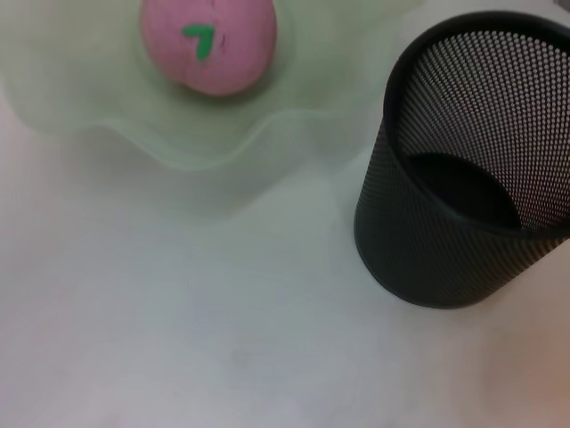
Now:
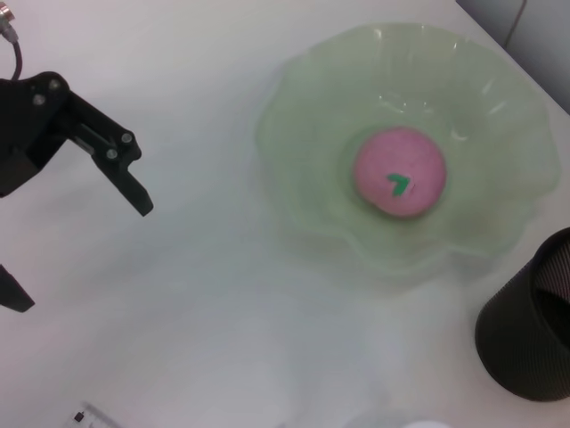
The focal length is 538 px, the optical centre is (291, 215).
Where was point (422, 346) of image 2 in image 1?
[284, 268]
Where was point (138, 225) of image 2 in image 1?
out of view
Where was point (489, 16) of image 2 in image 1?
out of view
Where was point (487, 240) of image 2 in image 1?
[345, 98]
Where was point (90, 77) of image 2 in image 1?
out of view
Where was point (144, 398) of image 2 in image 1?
out of view
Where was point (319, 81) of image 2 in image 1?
out of view
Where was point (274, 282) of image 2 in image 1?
[55, 226]
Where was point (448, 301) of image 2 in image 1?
[312, 199]
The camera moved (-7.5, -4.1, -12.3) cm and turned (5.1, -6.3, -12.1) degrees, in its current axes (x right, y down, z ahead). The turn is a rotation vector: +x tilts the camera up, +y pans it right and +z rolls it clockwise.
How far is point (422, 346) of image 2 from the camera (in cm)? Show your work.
Match in image 1: (284, 268)
Lens distortion: small
With the camera's turn undone = (284, 268) rotated by (-5.1, 6.3, 12.1) degrees = (327, 320)
Parallax in x = 327 - 422 = -95 px
Pixels from centre = 327 - 291 = 36 px
Depth = (focal length · move right - pixels from centre · move ahead) / parallax = (538 · (-7.5) - 36 · (-12.3)) / (-95) = (-4035 - (-442.8)) / (-95) = -3592.2 / (-95) = 37.8 cm
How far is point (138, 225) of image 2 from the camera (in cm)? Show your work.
Match in image 1: out of view, so can't triangulate
Depth by eye ≈ 42.3 cm
